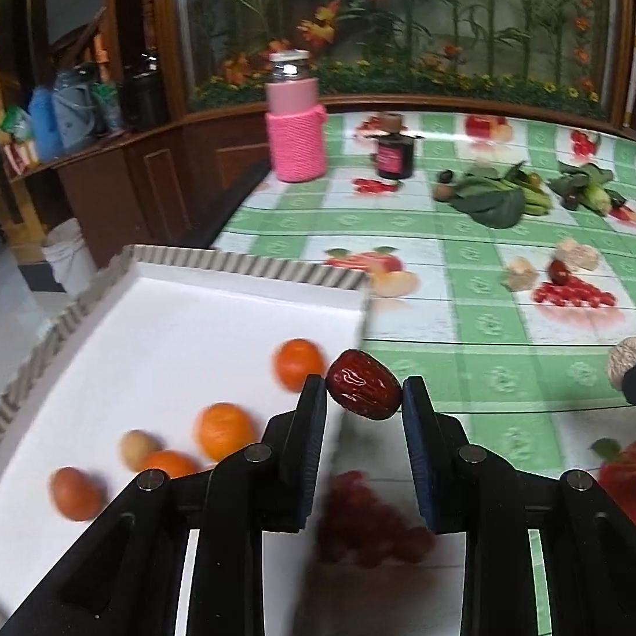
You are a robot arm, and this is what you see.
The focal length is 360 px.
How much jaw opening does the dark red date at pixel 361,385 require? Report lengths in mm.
Around 27 mm

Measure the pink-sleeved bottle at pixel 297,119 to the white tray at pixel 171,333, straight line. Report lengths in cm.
Around 31.8 cm

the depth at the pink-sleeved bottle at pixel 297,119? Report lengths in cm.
Around 41.5 cm

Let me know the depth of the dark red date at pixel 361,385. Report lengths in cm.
Around 11.5 cm

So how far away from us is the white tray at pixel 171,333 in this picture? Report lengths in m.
Around 0.245 m

